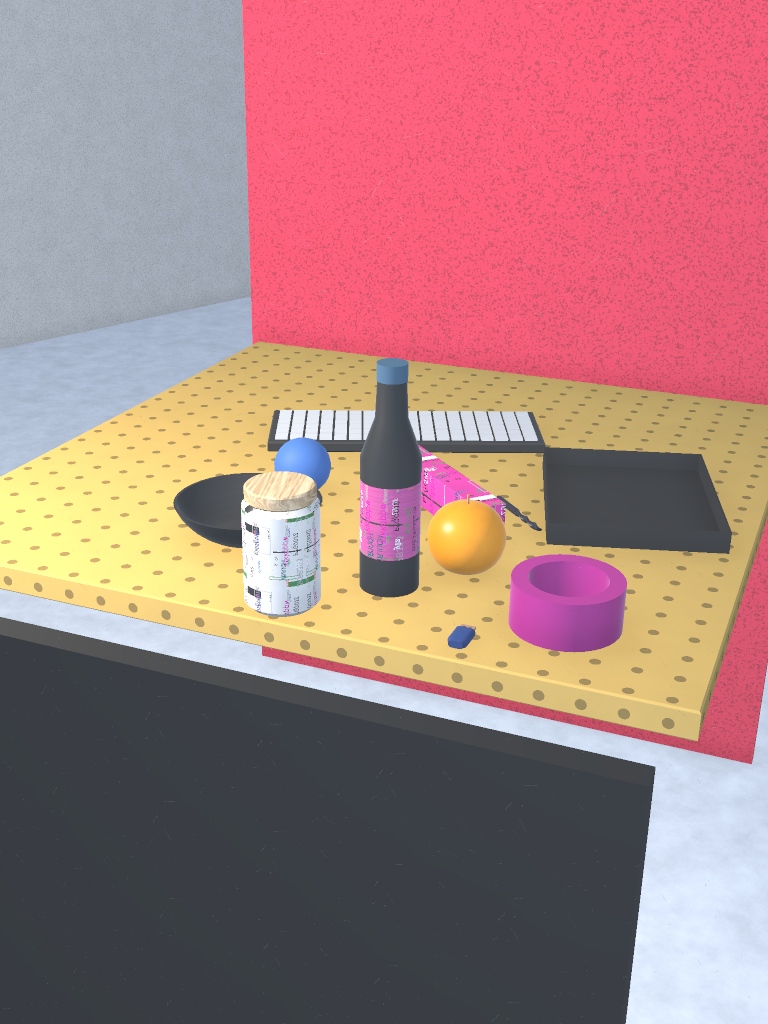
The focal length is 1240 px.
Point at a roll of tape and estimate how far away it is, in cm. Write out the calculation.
Pixel: (567, 614)
Edge pixels: (510, 598), (624, 608)
Span in the image = sqrt((624 - 510)**2 + (608 - 598)**2) = 114 px
Physical span ~ 10.5 cm
Depth = focal length * physical span / span in the image = 1240 * 10.5 / 114 = 114.2 cm
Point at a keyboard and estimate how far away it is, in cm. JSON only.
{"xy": [425, 425], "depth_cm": 164.9}
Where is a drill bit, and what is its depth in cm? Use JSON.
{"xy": [519, 514], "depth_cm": 140.4}
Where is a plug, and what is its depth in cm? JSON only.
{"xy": [461, 636], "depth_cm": 113.2}
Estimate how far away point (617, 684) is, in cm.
107.7
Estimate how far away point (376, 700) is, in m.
2.186
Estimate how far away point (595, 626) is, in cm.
112.2
